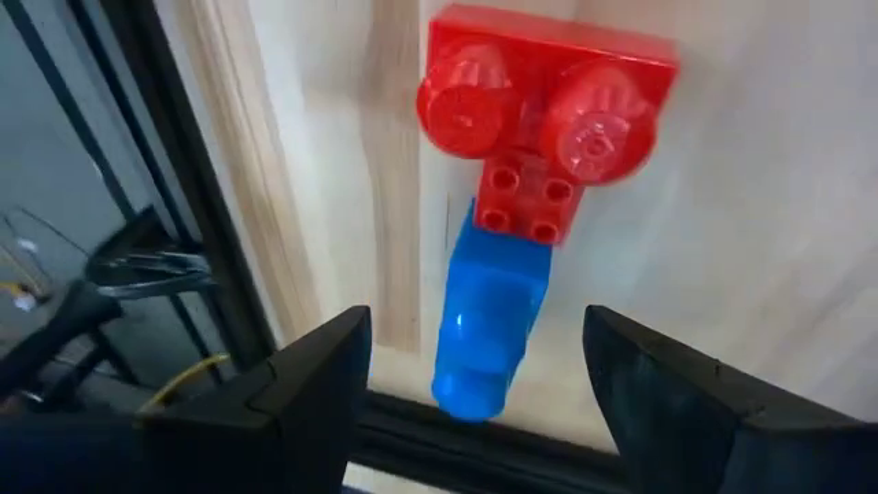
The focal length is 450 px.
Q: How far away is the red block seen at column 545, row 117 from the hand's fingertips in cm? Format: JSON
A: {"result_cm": 5.4}
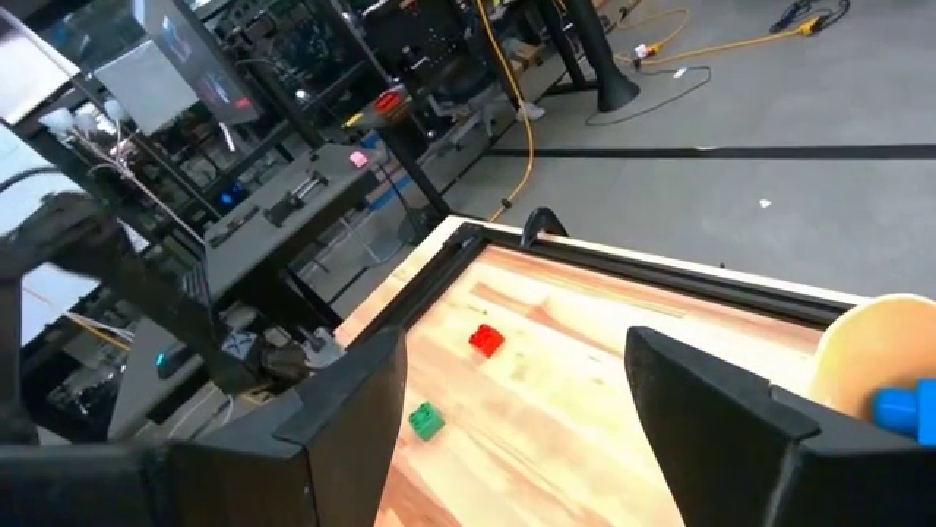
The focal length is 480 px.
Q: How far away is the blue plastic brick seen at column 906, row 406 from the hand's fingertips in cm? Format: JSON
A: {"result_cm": 30.0}
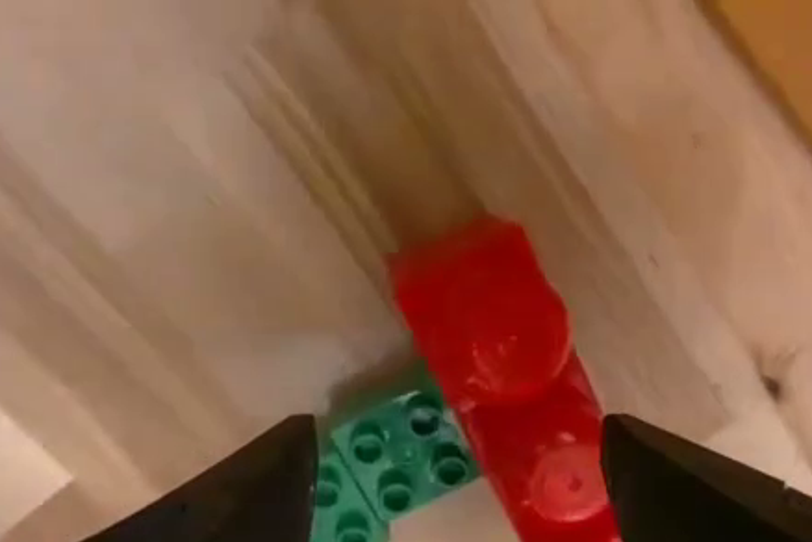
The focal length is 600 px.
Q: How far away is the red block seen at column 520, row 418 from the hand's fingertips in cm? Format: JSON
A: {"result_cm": 2.4}
